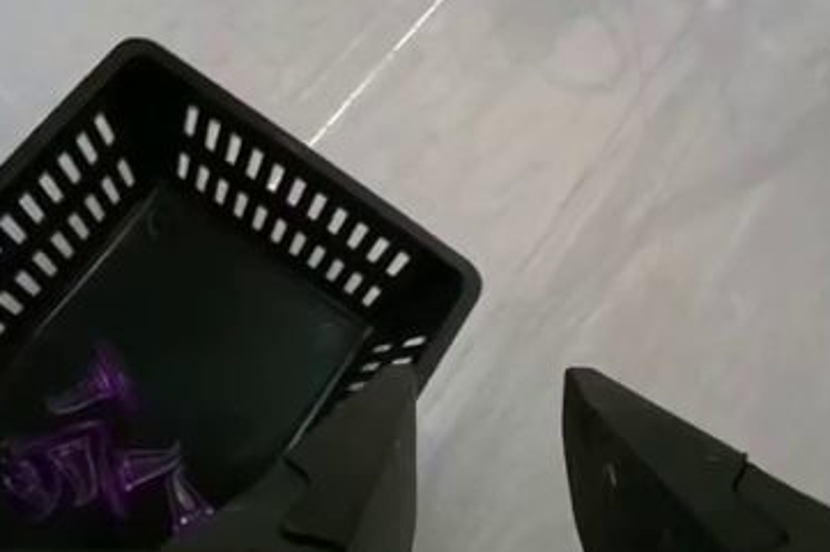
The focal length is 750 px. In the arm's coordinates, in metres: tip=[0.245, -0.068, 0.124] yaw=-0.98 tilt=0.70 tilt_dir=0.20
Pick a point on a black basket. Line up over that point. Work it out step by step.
Black basket: at (143, 263)
Spot straight below the gripper: (328, 446)
Error right in the picture ≈ -0.059 m
Error up in the picture ≈ 0.053 m
Picture right, in the arm's axes = (cos(yaw), sin(yaw)) = (cos(-0.98), sin(-0.98)) = (0.557, -0.830)
Picture up, in the arm's axes = (-sin(yaw), cos(yaw)) = (0.830, 0.557)
Move = error right · picture right + error up · picture up = -0.059 · (0.557, -0.830) + 0.053 · (0.830, 0.557) = (0.011, 0.078) m
New position = tip + move = (0.245, -0.068) + (0.011, 0.078) = (0.256, 0.010) m
Length of the move = √(0.011² + 0.078²) = 0.079 m
Lined up to begin with (within 0.02 m)? 0.079 ≥ 0.02, so no
